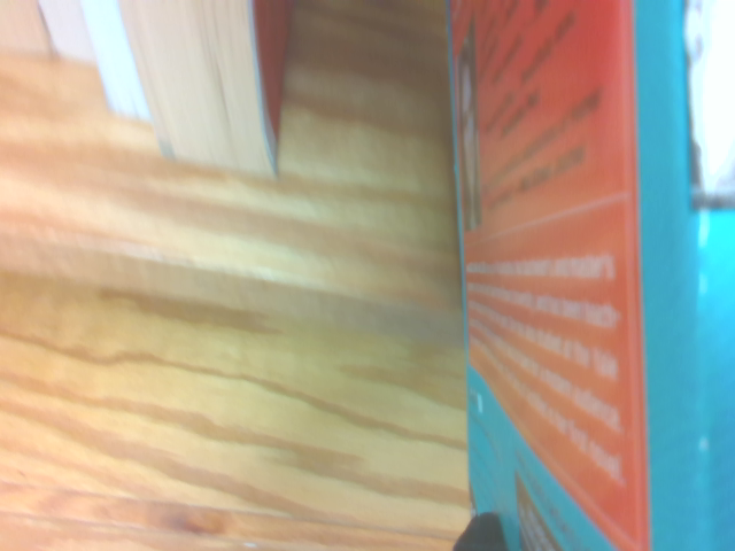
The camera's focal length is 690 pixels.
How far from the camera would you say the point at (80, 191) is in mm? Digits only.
170
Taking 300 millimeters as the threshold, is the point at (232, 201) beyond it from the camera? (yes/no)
no
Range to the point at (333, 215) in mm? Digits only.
182
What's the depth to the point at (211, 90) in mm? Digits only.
166
